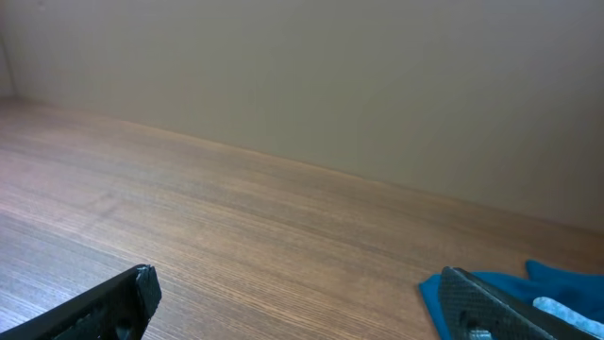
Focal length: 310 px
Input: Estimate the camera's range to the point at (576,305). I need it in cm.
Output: Around 35.5 centimetres
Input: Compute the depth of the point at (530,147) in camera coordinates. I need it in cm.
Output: Around 51.6 centimetres
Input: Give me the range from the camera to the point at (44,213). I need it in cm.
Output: Around 40.2 centimetres
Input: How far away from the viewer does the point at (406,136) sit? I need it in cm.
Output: Around 57.2 centimetres
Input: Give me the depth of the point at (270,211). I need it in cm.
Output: Around 47.3 centimetres
